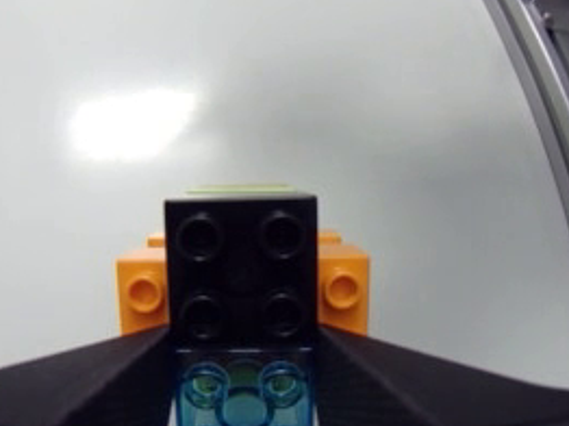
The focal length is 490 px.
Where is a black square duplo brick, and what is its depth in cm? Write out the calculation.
Position in the image: (242, 237)
Edges: (241, 196), (241, 346)
Apparent size = 346 - 196 = 150 px
True size ≈ 3.3 cm
Depth = focal length · true size / apparent size = 490 · 3.3 / 150 = 10.8 cm
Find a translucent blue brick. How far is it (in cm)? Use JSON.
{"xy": [242, 385], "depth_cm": 10.5}
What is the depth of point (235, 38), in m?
0.318
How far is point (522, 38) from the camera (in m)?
0.334
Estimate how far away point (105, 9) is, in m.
0.316
